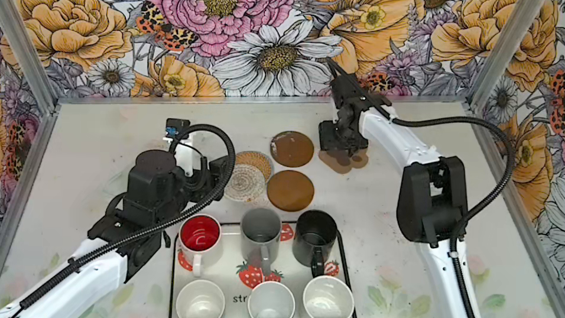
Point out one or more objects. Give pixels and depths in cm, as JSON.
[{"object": "grey mug", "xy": [260, 228], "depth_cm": 86.2}, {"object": "white mug purple handle", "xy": [200, 304], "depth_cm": 86.6}, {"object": "white mug blue handle", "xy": [271, 307], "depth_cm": 86.1}, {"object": "black mug", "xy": [315, 235], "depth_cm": 94.8}]
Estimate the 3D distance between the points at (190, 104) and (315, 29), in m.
0.41
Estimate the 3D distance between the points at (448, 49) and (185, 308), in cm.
90.9
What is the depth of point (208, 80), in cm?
124.6
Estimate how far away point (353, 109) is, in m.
0.87
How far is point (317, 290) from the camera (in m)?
0.82
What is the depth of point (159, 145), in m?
1.15
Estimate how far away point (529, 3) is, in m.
1.04
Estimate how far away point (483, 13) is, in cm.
108.6
